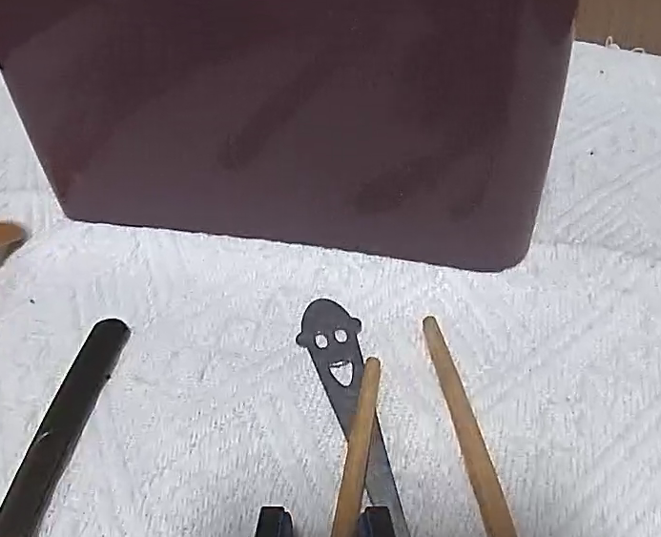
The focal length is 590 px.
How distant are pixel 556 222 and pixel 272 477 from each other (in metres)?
0.130

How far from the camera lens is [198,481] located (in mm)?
133

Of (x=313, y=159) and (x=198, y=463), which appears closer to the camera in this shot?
(x=198, y=463)

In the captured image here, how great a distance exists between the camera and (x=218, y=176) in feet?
0.596

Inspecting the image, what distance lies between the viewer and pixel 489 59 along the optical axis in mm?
132

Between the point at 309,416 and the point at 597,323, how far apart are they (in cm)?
8.8

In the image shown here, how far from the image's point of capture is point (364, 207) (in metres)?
0.174

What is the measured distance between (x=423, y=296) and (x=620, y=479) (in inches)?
3.04

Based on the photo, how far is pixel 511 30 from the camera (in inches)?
4.95

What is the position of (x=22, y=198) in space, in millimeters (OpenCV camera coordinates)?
(-136, -36, 236)

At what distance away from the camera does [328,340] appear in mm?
163

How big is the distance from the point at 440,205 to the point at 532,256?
0.130 ft

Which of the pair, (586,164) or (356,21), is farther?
(586,164)

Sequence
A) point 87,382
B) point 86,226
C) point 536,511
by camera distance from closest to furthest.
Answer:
point 536,511
point 87,382
point 86,226

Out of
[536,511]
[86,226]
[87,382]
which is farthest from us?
[86,226]

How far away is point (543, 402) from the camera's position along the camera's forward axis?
142 mm

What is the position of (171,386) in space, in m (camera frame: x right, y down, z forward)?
(-0.044, 0.032, 0.155)

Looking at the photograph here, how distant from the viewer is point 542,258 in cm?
18.1

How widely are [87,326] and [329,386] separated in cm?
8.2

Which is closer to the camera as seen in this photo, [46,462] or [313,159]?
[46,462]

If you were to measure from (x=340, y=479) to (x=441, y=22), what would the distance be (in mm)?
111

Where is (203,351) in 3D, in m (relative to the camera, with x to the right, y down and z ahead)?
(-0.036, 0.023, 0.163)

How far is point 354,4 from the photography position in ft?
0.431
